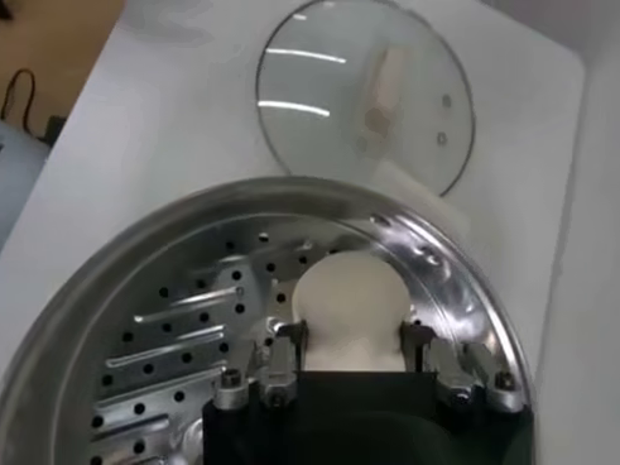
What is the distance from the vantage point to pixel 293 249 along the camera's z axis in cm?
29.4

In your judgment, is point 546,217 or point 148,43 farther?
point 546,217

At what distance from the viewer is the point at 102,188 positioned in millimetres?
438

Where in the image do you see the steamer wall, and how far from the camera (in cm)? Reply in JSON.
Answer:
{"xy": [456, 296], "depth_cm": 27.5}

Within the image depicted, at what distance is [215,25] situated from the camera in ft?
1.618

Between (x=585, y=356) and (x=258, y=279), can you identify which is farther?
(x=585, y=356)

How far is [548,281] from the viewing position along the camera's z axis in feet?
1.734

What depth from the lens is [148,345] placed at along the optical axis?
0.902 ft

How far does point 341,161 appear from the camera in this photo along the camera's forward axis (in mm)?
492

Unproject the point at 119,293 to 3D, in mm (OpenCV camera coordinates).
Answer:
(-112, 36, 252)

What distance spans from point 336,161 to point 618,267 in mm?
339

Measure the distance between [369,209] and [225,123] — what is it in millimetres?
269

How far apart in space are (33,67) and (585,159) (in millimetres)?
1330

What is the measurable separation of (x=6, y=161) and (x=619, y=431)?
3.628 feet

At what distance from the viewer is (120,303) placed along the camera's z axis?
0.257 m

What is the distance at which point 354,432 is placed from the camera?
13.1cm

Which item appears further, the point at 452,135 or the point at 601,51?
the point at 601,51

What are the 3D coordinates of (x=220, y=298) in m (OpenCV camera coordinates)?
(-0.061, 0.045, 0.290)

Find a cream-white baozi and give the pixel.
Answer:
(351,305)
